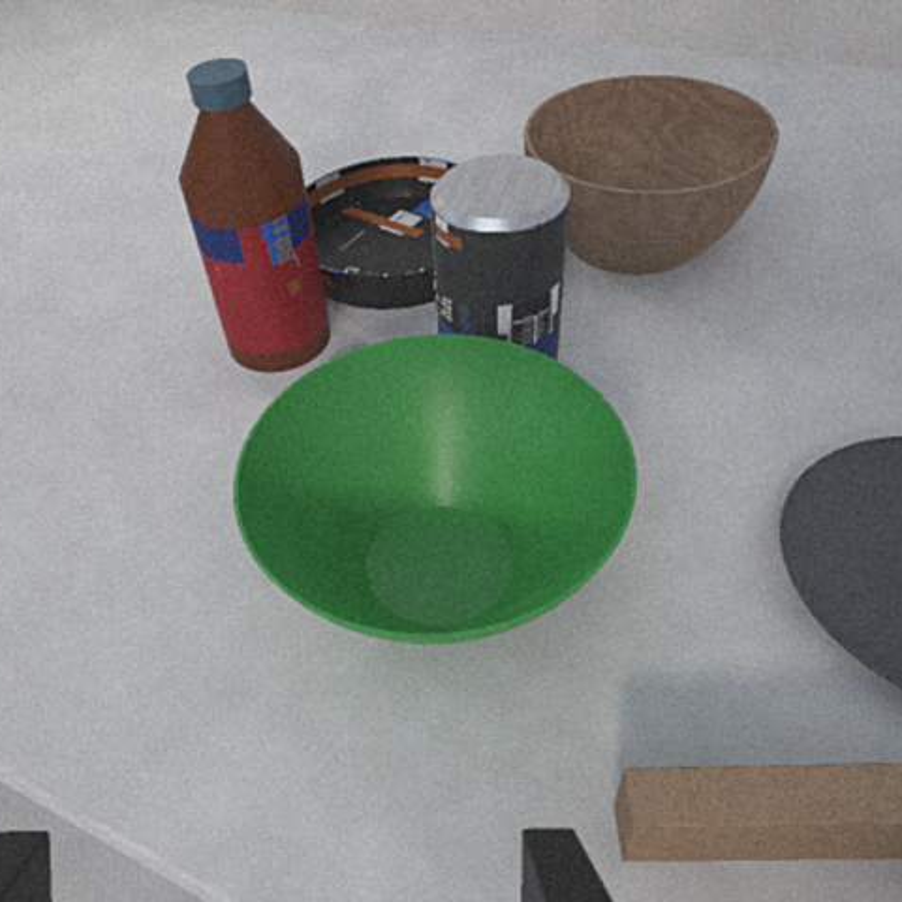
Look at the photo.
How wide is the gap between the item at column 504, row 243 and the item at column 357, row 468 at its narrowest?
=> 2.1 cm.
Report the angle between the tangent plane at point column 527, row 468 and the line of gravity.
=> 36 degrees.
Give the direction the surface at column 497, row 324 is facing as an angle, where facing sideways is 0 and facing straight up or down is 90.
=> 0 degrees.
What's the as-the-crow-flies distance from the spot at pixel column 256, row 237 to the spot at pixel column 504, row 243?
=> 13.5 cm.
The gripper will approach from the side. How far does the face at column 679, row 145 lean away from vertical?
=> 23 degrees.
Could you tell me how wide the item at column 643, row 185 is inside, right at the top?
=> 14.3 cm.
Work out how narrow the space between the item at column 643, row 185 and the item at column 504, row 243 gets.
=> 5.8 cm.
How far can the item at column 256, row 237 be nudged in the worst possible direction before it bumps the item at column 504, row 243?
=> 7.5 cm.
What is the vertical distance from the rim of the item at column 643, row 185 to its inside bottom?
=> 6.9 cm.
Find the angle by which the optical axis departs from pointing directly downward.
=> 43 degrees.
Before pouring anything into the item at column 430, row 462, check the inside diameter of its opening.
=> 16.2 cm.
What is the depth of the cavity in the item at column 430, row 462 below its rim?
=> 7.1 cm.
